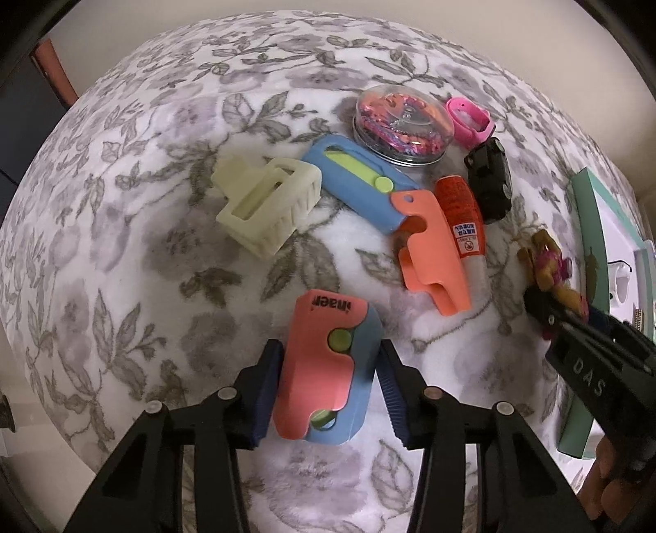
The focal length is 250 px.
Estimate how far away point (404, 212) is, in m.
0.124
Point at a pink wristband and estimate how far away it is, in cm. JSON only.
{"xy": [470, 119], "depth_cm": 17.6}
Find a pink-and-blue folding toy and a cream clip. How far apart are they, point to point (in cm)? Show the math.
Pink-and-blue folding toy: at (323, 369), depth ≈ 10.3 cm
Cream clip: at (269, 207), depth ≈ 11.1 cm
Offset across the image ≈ 7.6 cm
Depth offset = 11.1 − 10.3 = 0.8 cm
Total distance = √(offset across the image² + depth offset²) = √(7.6² + 0.8²) = 7.6 cm
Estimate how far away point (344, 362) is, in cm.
10.5
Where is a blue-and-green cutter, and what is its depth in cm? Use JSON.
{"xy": [361, 184], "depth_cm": 13.1}
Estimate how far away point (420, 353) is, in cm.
12.6
